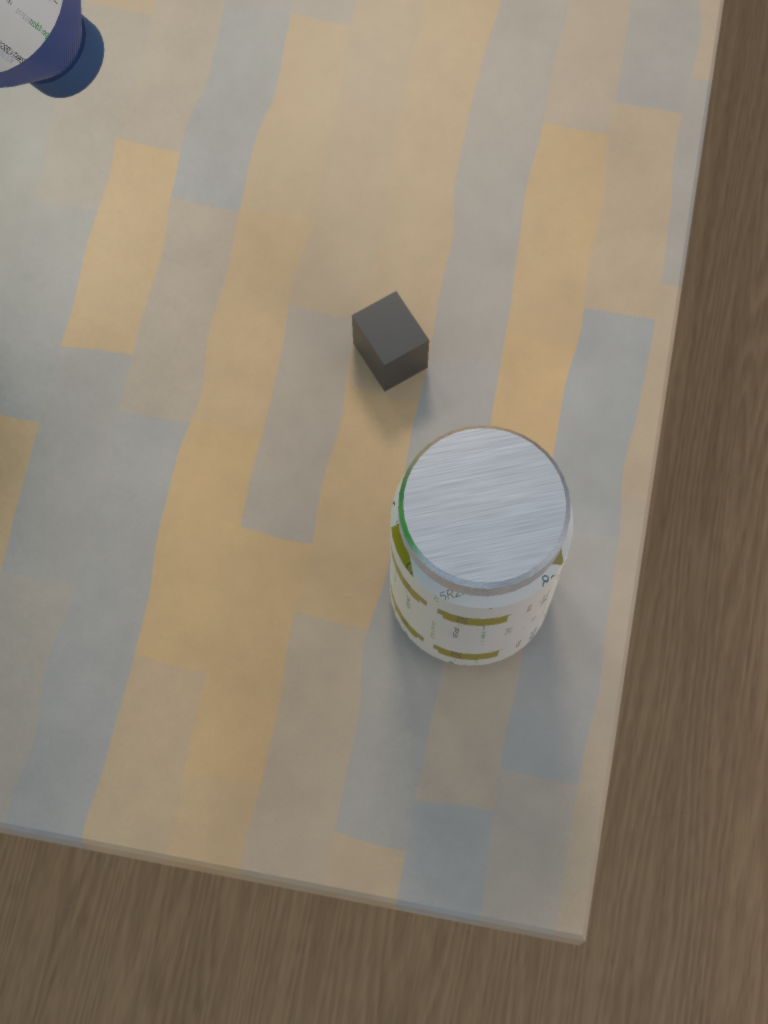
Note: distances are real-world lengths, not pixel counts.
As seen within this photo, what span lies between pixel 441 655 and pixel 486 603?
3.67 inches

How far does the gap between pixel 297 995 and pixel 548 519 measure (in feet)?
2.57

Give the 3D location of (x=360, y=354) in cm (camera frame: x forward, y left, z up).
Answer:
(80.0, 1.1, 7.6)

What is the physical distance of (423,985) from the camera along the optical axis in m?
1.31

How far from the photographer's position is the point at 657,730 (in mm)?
1380

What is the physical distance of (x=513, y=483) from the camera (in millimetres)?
648

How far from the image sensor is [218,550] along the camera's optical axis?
77.0 centimetres

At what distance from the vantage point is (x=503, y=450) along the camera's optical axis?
2.140 feet

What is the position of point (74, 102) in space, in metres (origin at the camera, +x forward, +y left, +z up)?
(0.846, 0.159, 0.210)

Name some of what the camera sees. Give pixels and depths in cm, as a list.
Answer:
- jar [478, 544]: 64.0 cm

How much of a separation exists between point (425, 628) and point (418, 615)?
12 mm

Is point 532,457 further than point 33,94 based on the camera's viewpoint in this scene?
No

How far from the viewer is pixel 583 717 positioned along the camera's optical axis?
0.74 meters

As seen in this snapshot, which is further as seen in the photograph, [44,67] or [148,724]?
[148,724]

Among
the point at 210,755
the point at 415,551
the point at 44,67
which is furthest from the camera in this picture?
the point at 210,755

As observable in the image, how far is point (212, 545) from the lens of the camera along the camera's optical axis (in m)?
0.77

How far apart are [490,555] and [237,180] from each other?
0.29 metres

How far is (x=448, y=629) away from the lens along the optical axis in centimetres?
69.3
